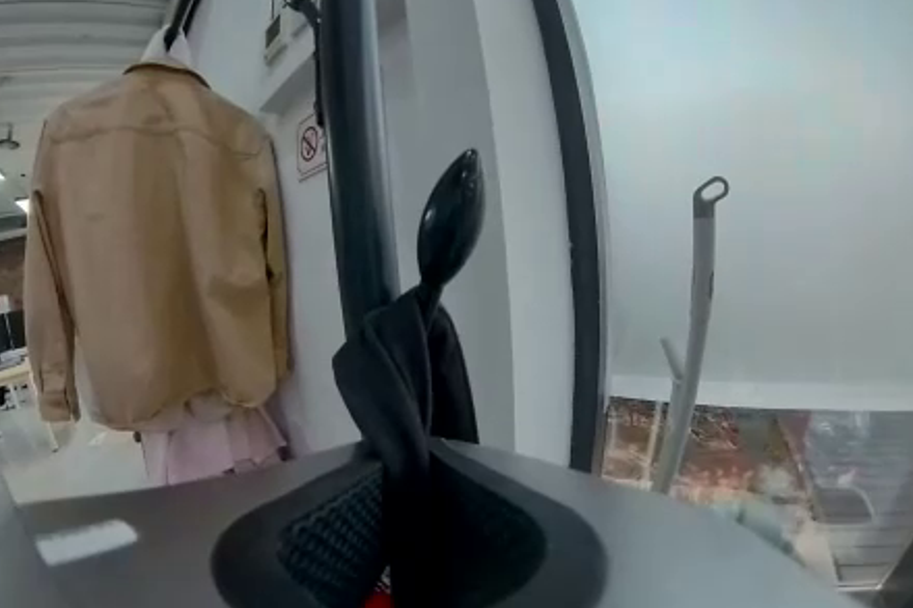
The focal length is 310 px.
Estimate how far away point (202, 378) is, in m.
0.581
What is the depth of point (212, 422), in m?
0.706
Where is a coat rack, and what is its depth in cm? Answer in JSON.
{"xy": [351, 75], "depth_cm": 11.8}
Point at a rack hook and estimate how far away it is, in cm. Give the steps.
Position in the image: (451, 225)
Edge pixels: (422, 217), (475, 240)
Apparent size = √((475 - 422)² + (240 - 217)²) = 58 px
Real size ≈ 2.1 cm
Distance = focal length × real size / apparent size = 310 × 2.1 / 58 = 11.2 cm
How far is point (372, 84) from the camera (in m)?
0.120
